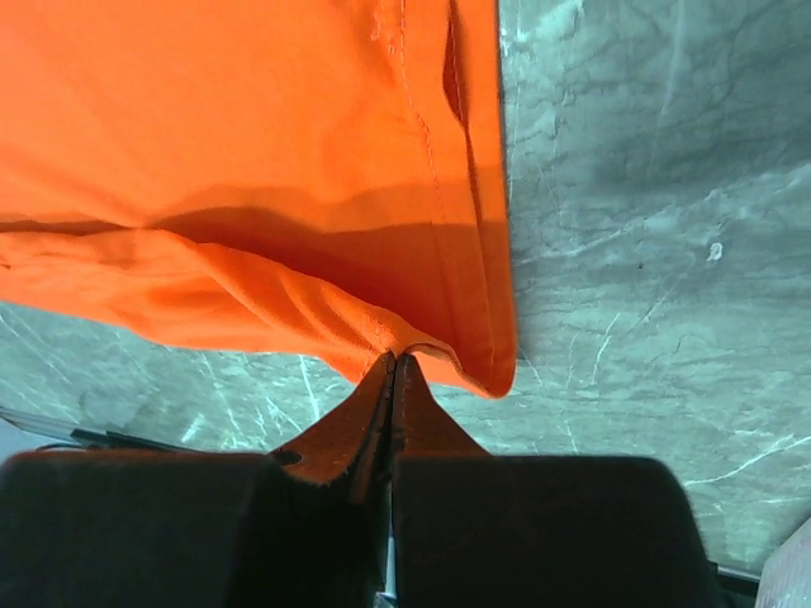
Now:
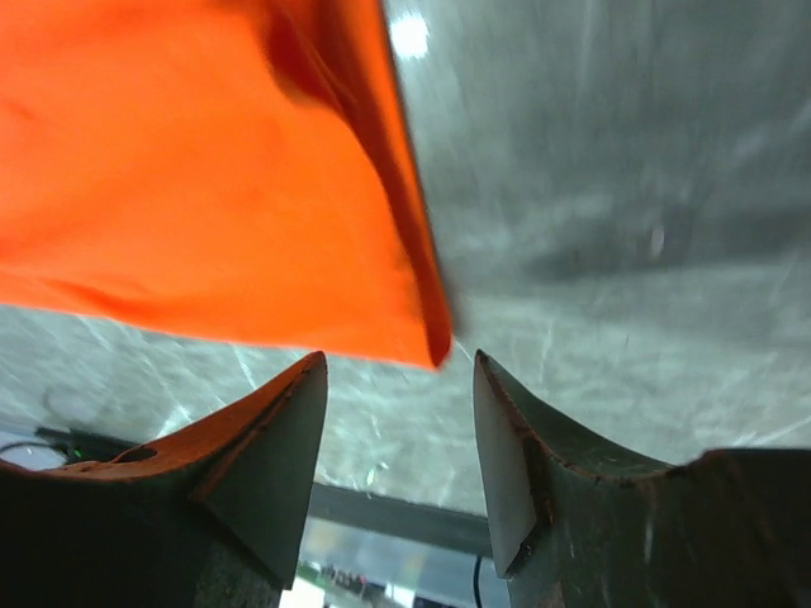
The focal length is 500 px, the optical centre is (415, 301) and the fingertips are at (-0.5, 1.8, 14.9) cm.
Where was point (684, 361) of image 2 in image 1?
[730, 364]
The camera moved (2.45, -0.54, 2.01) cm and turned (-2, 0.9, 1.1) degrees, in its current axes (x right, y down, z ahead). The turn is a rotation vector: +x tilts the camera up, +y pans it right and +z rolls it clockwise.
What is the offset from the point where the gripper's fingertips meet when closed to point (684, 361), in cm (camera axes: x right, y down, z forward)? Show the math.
Same point in image 1: (730, 364)
Lens distortion: small
Without the rotation = (730, 364) rotated by (2, -0.9, -1.1) degrees = (719, 340)
Parallax in x = 719 - 684 = 35 px
Pixels from centre = 719 - 415 = 304 px
Depth = (focal length * move right - pixels from centre * move ahead) / parallax = (500 * 2.45 - 304 * 2.01) / 35 = (1225 - 611.04) / 35 = 613.96 / 35 = 17.5 cm
Right of the camera = (x - centre x) * depth / focal length = (684 - 415) * 17.5 / 500 = 9.4 cm
Down from the camera = (y - centre y) * depth / focal length = (361 - 301) * 17.5 / 500 = 2.1 cm
From the fingertips = (right, down, depth) - fingertips = (9.4, 2.1, 17.5) - (-0.5, 1.8, 14.9) = (9.9, 0.3, 2.6) cm
If I closed now, would that point be between the fingertips? no
